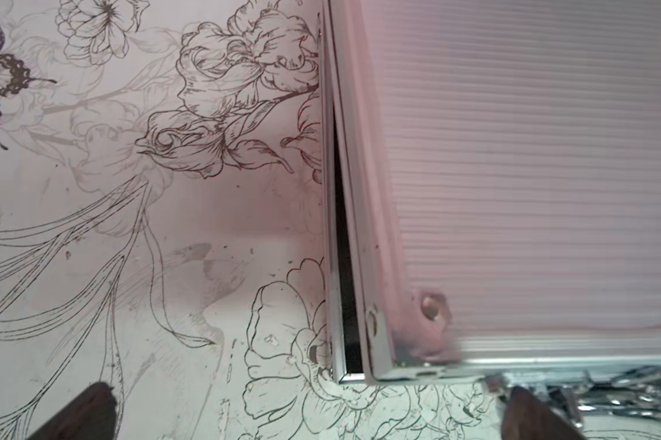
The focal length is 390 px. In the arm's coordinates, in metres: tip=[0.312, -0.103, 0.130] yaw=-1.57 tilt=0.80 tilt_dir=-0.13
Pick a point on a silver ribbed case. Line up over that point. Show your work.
Silver ribbed case: pixel (588, 197)
Where the gripper would land: (281, 363)
Gap right in the image ≈ 0.103 m
Gap up in the image ≈ 0.058 m
Image right, in the arm's axes = (cos(yaw), sin(yaw)) = (cos(-1.57), sin(-1.57)) = (0.001, -1.000)
Image up, in the arm's axes = (-sin(yaw), cos(yaw)) = (1.000, 0.001)
Move = gap right * image right + gap up * image up = 0.103 * (0.001, -1.000) + 0.058 * (1.000, 0.001) = (0.058, -0.103) m
Goal = tip + move = (0.312, -0.103) + (0.058, -0.103) = (0.370, -0.206) m
Distance to move = sqrt(0.058^2 + (-0.103)^2) = 0.118 m
Lined up before moving (within 0.02 m)? 0.118 >= 0.02, so no
